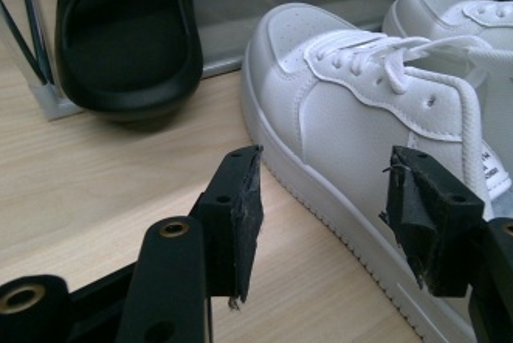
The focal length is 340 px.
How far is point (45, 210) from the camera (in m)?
0.186
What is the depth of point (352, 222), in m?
0.171
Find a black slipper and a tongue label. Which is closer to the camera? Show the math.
Black slipper: at (129, 59), depth ~ 22.1 cm
Tongue label: at (496, 176), depth ~ 15.6 cm
Depths: 15.6 < 22.1
Closer to the camera: tongue label
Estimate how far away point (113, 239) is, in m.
0.180
